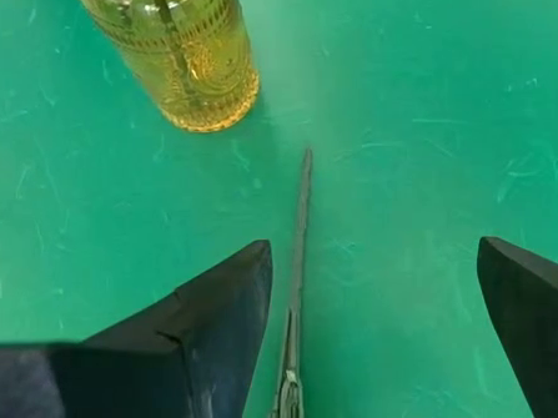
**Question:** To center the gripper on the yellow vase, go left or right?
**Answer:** left

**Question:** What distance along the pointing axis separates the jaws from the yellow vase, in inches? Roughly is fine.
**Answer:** 3

